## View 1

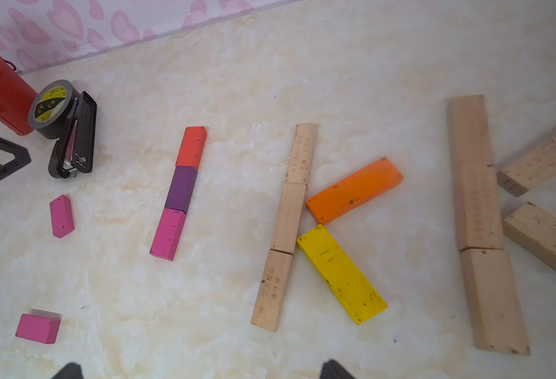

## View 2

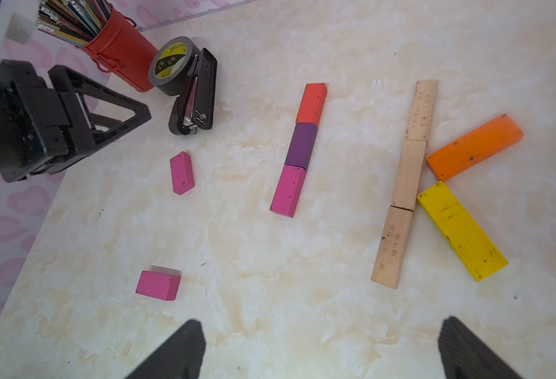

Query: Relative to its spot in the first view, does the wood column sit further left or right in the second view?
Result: Right.
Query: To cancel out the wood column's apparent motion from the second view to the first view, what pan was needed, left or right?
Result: Left.
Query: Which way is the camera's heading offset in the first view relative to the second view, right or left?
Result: Right.
